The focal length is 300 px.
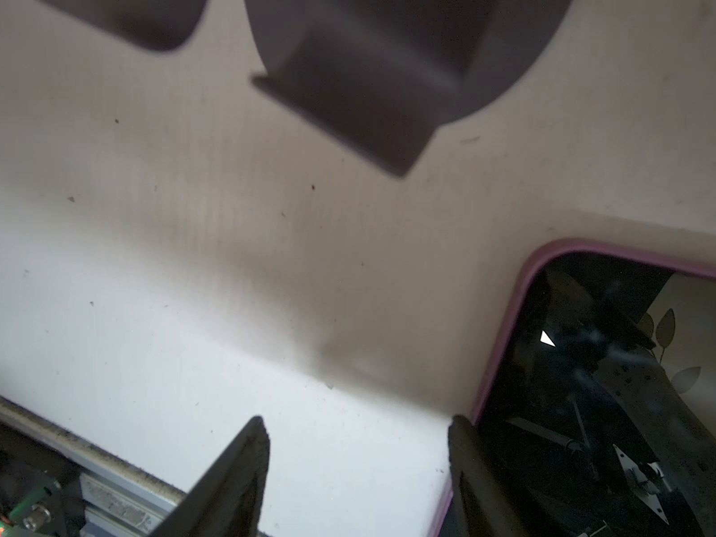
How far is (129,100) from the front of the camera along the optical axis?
0.329 ft

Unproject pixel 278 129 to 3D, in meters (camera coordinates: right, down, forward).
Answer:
(-0.024, -0.040, 0.091)

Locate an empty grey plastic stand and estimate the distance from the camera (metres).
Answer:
(383, 69), 0.078 metres

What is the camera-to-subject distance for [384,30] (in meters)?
0.075

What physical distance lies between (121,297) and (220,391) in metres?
0.057

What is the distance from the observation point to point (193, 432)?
0.485ft

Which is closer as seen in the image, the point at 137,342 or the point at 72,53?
the point at 72,53

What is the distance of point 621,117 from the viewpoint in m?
0.070

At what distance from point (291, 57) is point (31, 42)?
0.324 ft

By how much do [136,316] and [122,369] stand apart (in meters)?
0.034

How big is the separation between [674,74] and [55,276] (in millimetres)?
224

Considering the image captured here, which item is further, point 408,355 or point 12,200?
point 12,200

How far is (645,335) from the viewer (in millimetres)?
82

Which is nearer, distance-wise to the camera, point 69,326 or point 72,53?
point 72,53

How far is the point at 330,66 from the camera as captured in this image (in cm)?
8.1

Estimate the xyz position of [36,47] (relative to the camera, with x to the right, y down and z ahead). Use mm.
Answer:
(-112, -72, 103)

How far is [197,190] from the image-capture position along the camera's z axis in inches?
4.12

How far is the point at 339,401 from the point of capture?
118 mm

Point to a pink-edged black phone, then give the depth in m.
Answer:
(615, 372), 0.086 m
